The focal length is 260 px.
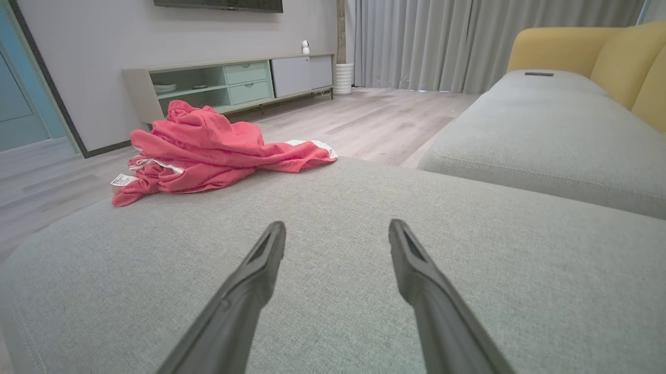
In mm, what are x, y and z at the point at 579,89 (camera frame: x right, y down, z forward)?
(1127, -542, 1119)

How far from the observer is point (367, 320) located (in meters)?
0.185

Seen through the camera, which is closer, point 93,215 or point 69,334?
point 69,334

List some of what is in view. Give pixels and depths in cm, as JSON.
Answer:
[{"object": "garment", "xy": [208, 150], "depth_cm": 37.0}]

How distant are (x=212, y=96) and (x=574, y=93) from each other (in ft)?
7.528

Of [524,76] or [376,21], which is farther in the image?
[376,21]

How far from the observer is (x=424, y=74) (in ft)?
11.432

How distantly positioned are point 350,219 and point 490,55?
3767 millimetres

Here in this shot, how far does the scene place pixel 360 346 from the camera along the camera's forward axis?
0.171 meters

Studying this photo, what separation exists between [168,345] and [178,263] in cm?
8.7

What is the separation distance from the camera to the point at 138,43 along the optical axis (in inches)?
68.93

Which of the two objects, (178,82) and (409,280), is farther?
(178,82)

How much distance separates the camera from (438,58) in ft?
10.845

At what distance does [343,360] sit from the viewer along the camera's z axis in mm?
166

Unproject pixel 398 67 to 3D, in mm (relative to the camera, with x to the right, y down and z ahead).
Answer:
(929, -2013, 3641)

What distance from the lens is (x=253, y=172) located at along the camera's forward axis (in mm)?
412

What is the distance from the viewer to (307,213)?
0.305 meters

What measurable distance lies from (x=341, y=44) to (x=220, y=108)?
80.73 inches
